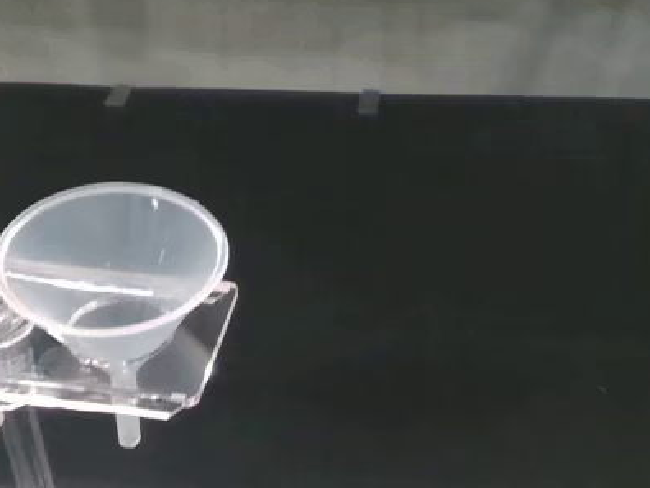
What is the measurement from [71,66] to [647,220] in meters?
0.66

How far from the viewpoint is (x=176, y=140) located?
2.967ft

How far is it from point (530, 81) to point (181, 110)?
14.84 inches

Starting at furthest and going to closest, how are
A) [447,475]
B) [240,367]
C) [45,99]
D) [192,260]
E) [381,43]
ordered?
[381,43], [45,99], [240,367], [447,475], [192,260]

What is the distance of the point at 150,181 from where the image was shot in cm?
84.6

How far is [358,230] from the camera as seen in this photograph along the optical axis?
2.572 feet

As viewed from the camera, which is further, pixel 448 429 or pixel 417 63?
pixel 417 63

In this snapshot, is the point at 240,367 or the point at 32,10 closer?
the point at 240,367

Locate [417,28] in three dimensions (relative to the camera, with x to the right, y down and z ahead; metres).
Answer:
(0.095, -0.222, 1.044)

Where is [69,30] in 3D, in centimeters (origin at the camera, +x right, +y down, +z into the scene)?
(-28.1, -23.5, 110.3)

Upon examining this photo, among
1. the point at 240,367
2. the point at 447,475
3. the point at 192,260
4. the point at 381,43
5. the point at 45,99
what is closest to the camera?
the point at 192,260

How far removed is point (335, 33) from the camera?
105.7 centimetres

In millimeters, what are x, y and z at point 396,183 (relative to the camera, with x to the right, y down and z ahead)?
(60, -51, 841)

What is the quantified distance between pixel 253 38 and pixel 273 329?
0.48 metres

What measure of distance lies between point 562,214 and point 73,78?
0.61m

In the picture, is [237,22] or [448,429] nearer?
[448,429]

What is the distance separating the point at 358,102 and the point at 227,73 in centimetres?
20.8

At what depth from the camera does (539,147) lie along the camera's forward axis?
888mm

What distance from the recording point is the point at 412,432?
0.60 metres

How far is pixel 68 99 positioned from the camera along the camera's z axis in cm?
97.3

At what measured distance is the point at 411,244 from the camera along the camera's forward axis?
30.19 inches

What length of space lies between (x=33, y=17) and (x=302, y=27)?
0.982ft

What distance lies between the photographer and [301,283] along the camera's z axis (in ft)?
2.38
